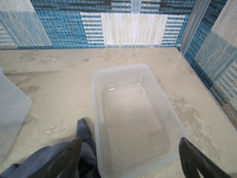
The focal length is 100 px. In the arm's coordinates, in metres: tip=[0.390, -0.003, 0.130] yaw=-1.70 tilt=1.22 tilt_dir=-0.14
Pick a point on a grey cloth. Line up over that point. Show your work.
Grey cloth: at (84, 133)
Spot straight below the gripper: (128, 167)
Offset right in the picture ≈ -0.093 m
Offset up in the picture ≈ 0.048 m
Picture right, in the arm's axes = (cos(yaw), sin(yaw)) = (cos(-1.70), sin(-1.70)) = (-0.129, -0.992)
Picture up, in the arm's axes = (-sin(yaw), cos(yaw)) = (0.992, -0.129)
Move = offset right × picture right + offset up × picture up = -0.093 × (-0.129, -0.992) + 0.048 × (0.992, -0.129) = (0.060, 0.086) m
New position = tip + move = (0.390, -0.003) + (0.060, 0.086) = (0.450, 0.083) m
Distance to move = √(0.060² + 0.086²) = 0.105 m
Lined up before the move (within 0.02 m)? 0.105 ≥ 0.02, so no
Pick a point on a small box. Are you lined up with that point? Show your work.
Small box: at (133, 116)
Spot straight below the gripper: (128, 167)
Offset right in the picture ≈ 0.010 m
Offset up in the picture ≈ 0.095 m
Picture right, in the arm's axes = (cos(yaw), sin(yaw)) = (cos(-1.70), sin(-1.70)) = (-0.129, -0.992)
Picture up, in the arm's axes = (-sin(yaw), cos(yaw)) = (0.992, -0.129)
Move = offset right × picture right + offset up × picture up = 0.010 × (-0.129, -0.992) + 0.095 × (0.992, -0.129) = (0.093, -0.022) m
New position = tip + move = (0.390, -0.003) + (0.093, -0.022) = (0.483, -0.025) m
Distance to move = √(0.093² + (-0.022)²) = 0.096 m
Lined up (within 0.02 m)? 0.096 ≥ 0.02, so no
